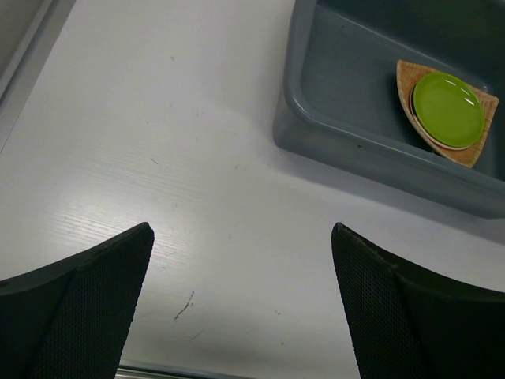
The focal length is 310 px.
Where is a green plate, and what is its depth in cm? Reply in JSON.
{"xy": [450, 112], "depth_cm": 56.6}
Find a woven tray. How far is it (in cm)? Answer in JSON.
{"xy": [409, 73], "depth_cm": 55.8}
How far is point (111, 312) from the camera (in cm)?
10.5
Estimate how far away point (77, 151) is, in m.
0.40
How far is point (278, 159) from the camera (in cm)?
47.4
